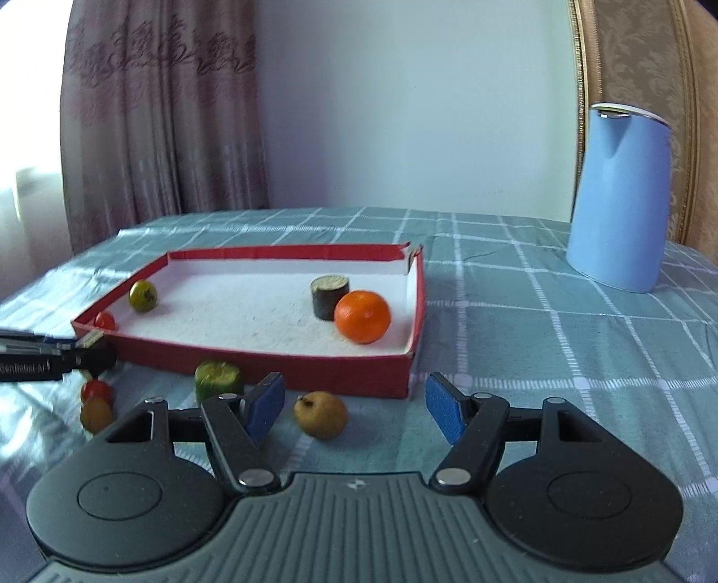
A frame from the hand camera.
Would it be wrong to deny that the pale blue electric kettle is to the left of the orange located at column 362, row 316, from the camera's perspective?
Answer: no
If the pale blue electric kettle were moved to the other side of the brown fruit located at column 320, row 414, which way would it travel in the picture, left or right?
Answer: left
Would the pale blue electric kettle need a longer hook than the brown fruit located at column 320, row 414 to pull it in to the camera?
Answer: yes
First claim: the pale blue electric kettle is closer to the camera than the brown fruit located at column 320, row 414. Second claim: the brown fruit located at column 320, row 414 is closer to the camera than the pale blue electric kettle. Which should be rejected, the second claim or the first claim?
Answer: the first claim
